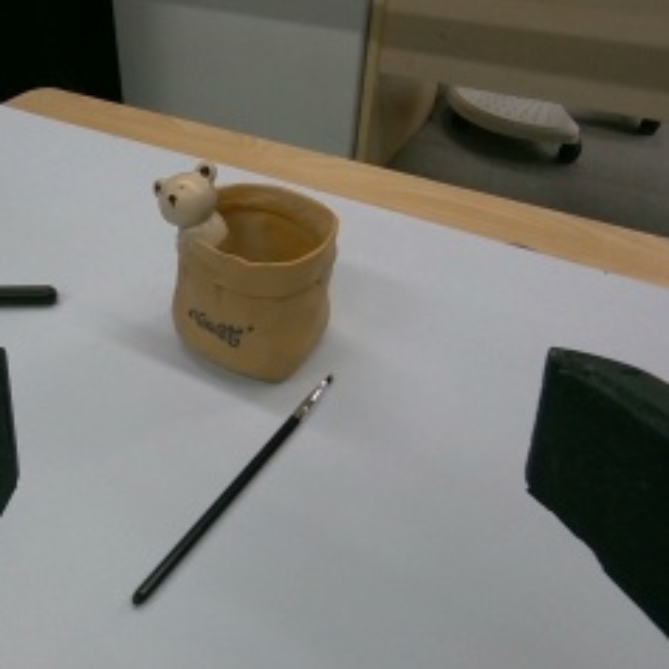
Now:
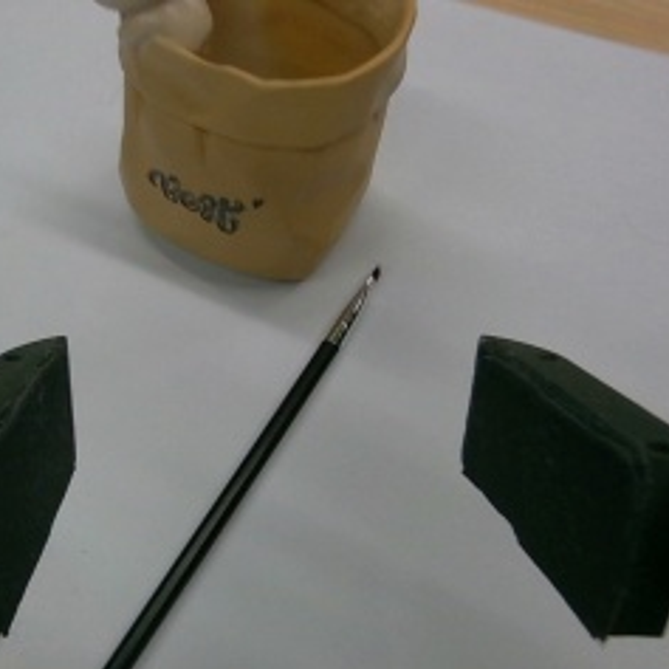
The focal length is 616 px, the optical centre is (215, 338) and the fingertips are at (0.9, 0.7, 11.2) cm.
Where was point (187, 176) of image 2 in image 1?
[211, 312]
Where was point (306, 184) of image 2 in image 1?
[277, 319]
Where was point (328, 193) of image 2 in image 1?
[292, 324]
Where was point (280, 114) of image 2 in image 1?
[260, 279]
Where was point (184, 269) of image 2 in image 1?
[208, 372]
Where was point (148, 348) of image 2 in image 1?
[179, 417]
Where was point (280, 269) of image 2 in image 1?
[265, 371]
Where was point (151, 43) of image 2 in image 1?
[193, 242]
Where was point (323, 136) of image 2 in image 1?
[286, 291]
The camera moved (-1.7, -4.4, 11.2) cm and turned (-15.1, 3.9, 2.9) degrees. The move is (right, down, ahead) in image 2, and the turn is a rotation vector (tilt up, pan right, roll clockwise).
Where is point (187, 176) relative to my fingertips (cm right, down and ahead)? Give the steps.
In image 1: (211, 312)
Lens distortion: small
Without the rotation = (211, 312) rotated by (15.1, -3.9, -2.9) degrees = (162, 145)
Parallax in y = 145 - 176 = -31 px
Pixels from centre = 145 - 338 = -193 px
Depth = (focal length * move down - pixels from centre * move ahead) / parallax = (616 * (-4.4) - (-193) * 11.2) / (-31) = (-2710.4 - (-2161.6)) / (-31) = -548.8 / (-31) = 17.7 cm
Right of the camera = (x - centre x) * depth / focal length = (187 - 215) * 17.7 / 616 = -0.8 cm
Down from the camera = (y - centre y) * depth / focal length = (176 - 338) * 17.7 / 616 = -4.7 cm
From the fingertips = (right, down, depth) - fingertips = (-0.8, -4.7, 17.7) - (0.9, 0.7, 11.2) = (-1.7, -5.4, 6.5) cm
Would closing now pinch that exact spot? no
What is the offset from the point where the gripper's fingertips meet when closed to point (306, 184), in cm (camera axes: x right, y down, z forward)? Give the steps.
In image 1: (277, 319)
Lens distortion: small
Without the rotation = (277, 319) rotated by (15.1, -3.9, -2.9) degrees = (231, 149)
Parallax in x = 231 - 306 = -75 px
Pixels from centre = 231 - 215 = 16 px
Depth = (focal length * move right - pixels from centre * move ahead) / parallax = (616 * (-1.7) - 16 * 11.2) / (-75) = (-1047.2 - 179.2) / (-75) = -1226.4 / (-75) = 16.4 cm
Right of the camera = (x - centre x) * depth / focal length = (306 - 215) * 16.4 / 616 = 2.4 cm
Down from the camera = (y - centre y) * depth / focal length = (184 - 338) * 16.4 / 616 = -4.1 cm
From the fingertips = (right, down, depth) - fingertips = (2.4, -4.1, 16.4) - (0.9, 0.7, 11.2) = (1.5, -4.8, 5.2) cm
Would closing now pinch that exact spot? no
